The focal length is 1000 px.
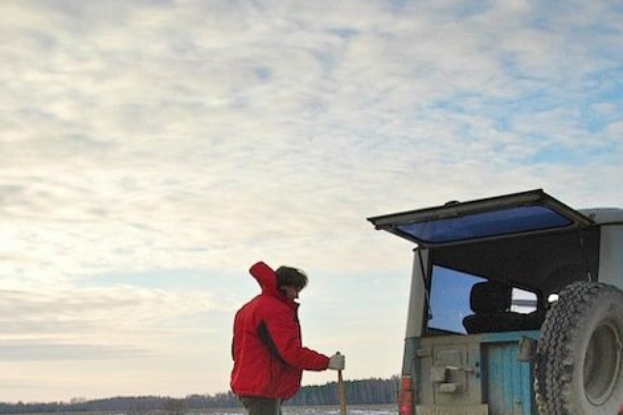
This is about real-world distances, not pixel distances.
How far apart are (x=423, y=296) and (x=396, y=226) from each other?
0.65 metres

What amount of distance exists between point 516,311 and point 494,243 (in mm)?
671

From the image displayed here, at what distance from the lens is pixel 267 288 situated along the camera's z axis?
7.89 meters

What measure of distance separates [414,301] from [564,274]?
1.19m

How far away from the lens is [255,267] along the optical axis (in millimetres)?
7903

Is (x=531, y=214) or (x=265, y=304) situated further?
(x=265, y=304)

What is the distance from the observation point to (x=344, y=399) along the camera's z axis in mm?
8145

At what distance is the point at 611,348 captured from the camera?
6.17 m

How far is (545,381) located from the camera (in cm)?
586

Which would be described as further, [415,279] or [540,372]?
[415,279]

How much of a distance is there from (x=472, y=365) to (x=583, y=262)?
125 centimetres

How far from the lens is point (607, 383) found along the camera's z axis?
6.16 m

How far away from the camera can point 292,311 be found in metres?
7.98

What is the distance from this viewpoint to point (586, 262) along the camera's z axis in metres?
7.19

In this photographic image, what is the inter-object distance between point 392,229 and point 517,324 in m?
1.32

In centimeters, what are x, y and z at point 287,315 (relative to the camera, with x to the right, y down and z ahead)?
(-18, 84, 777)

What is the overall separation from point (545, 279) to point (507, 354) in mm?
1207

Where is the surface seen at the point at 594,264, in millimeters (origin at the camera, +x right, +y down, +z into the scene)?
(1979, 402, 6890)

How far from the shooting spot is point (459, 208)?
647cm

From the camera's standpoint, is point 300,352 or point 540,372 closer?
point 540,372

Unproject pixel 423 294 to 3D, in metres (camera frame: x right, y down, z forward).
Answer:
(0.83, 0.64, 7.34)
